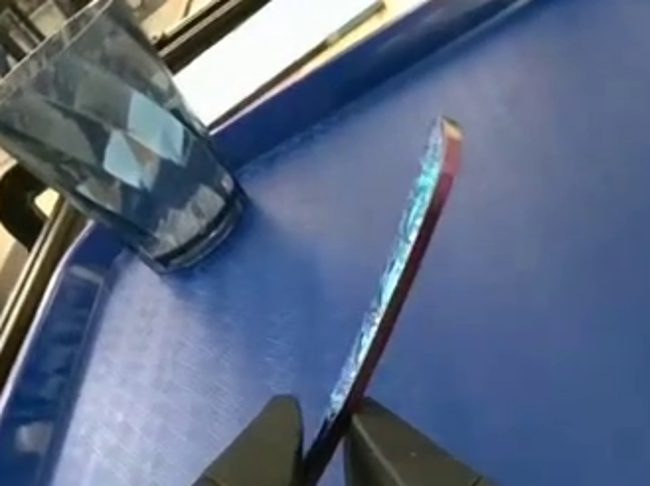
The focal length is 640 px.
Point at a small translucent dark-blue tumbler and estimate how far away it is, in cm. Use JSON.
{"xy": [117, 133], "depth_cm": 28.3}
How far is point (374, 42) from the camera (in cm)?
33.4
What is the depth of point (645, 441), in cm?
14.5
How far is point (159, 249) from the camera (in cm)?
32.7
